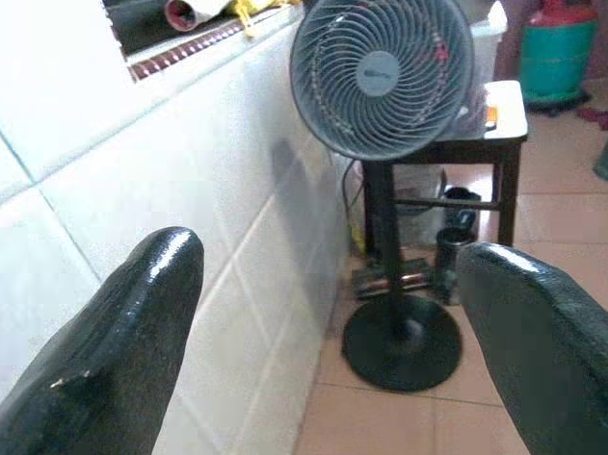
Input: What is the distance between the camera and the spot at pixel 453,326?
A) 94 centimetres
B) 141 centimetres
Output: A) 94 centimetres
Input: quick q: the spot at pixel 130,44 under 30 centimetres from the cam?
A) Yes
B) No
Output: B) No
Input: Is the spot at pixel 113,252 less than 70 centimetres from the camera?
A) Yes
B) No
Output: A) Yes
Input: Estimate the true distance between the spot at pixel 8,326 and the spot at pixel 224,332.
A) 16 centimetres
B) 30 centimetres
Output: B) 30 centimetres
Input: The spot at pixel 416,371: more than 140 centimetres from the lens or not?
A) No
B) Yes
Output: A) No
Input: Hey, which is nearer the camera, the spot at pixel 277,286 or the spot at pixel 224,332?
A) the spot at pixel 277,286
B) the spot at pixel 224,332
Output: B) the spot at pixel 224,332
